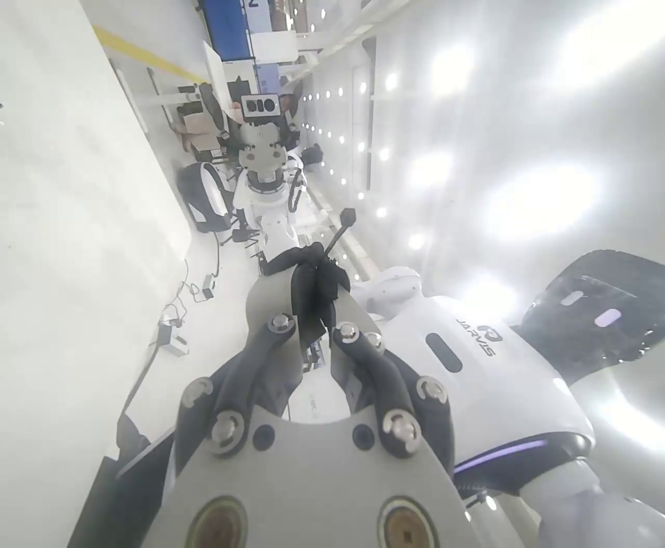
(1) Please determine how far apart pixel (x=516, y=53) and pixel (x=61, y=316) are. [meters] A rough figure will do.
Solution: Roughly 7.04 m.
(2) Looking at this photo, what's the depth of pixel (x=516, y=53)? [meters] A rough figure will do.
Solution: Roughly 4.33 m.
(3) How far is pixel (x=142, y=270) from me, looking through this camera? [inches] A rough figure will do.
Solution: Roughly 17 in.
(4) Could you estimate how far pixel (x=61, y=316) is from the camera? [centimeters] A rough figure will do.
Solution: Roughly 27 cm.
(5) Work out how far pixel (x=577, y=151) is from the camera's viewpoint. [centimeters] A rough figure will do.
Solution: Roughly 402 cm.
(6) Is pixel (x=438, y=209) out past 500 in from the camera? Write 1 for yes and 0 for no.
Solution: 0
